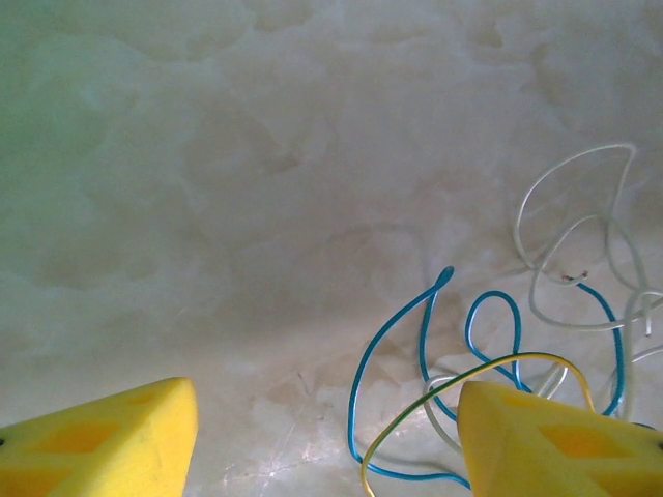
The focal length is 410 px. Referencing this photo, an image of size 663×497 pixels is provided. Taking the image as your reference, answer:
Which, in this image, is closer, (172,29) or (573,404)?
(172,29)

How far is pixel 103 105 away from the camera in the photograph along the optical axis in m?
0.121

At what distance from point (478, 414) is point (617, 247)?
118 millimetres

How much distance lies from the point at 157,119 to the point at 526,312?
14.5cm

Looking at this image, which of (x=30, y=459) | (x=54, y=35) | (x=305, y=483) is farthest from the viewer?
(x=305, y=483)

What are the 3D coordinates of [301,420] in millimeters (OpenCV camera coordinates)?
(-8, 57, 138)

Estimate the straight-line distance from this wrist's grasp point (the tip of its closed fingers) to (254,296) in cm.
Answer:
5.0

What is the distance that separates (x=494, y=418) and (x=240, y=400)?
0.278 feet

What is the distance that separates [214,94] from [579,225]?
140 mm

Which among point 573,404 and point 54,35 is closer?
point 54,35

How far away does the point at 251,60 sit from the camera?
12.9cm

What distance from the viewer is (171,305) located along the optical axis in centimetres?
12.8

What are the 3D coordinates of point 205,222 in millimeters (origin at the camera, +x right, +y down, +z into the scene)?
(-38, -9, 129)

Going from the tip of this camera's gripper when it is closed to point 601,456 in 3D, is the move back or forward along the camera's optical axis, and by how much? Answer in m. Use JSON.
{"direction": "back", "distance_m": 0.029}

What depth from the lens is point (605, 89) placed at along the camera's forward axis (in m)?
0.154

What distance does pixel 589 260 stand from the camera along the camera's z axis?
156mm

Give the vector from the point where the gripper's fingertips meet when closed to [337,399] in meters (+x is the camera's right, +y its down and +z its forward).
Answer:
(0.004, 0.016, 0.046)

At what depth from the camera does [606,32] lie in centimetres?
15.3

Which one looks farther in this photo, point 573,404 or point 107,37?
point 573,404

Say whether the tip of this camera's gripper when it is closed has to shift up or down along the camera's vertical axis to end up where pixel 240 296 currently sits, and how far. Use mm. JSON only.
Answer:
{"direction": "up", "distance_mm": 20}

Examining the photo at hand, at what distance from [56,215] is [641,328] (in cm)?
21.6

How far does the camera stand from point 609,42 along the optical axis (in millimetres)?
153

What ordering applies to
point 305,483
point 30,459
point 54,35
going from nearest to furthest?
point 30,459 → point 54,35 → point 305,483

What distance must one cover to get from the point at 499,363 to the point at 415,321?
1.49 inches

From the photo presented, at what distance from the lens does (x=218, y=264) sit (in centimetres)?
13.0

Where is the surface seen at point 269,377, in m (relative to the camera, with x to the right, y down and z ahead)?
(-0.018, 0.042, 0.135)

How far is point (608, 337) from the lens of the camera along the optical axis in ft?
0.524
